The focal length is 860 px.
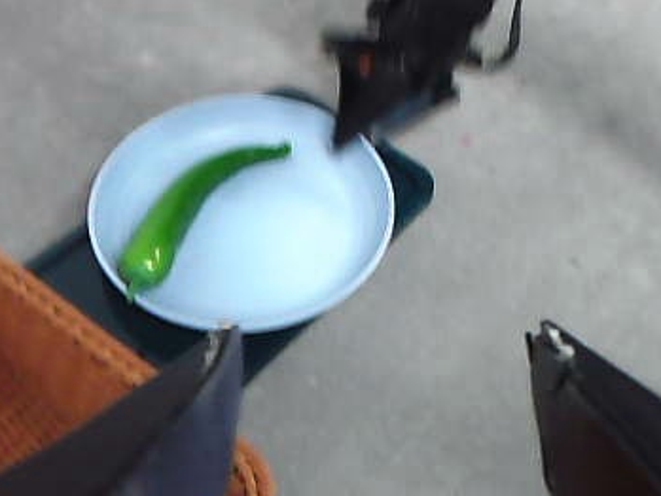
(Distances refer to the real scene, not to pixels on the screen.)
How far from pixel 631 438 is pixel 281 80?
0.650 metres

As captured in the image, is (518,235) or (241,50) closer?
(518,235)

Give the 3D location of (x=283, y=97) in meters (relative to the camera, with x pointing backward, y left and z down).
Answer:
(-0.693, 0.039, -0.122)

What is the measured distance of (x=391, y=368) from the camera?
54.9 centimetres

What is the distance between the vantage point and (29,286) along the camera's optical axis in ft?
1.654

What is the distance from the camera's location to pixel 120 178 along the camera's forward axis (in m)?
0.618

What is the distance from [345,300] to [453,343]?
0.077 metres

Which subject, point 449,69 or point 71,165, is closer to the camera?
point 449,69

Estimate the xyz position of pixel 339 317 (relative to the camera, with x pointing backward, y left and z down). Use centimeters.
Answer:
(-57.2, -0.6, 4.5)

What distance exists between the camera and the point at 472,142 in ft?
2.212

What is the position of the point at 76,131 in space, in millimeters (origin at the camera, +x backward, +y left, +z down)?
(-666, 193, -89)

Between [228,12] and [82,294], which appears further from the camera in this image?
[228,12]

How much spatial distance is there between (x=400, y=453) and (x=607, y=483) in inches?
17.36

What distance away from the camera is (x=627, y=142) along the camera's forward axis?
26.82 inches

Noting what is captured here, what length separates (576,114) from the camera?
0.699 meters

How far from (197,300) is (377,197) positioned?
14.6 cm

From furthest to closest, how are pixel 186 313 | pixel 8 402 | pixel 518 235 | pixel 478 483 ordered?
1. pixel 518 235
2. pixel 186 313
3. pixel 8 402
4. pixel 478 483

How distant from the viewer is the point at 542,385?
0.109m

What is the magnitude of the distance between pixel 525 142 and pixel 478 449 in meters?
0.606

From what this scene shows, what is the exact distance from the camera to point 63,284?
58.0 centimetres

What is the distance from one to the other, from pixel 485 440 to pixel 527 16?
0.741 m

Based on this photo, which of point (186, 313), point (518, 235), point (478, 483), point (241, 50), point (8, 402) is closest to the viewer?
point (478, 483)

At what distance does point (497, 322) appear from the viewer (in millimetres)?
572
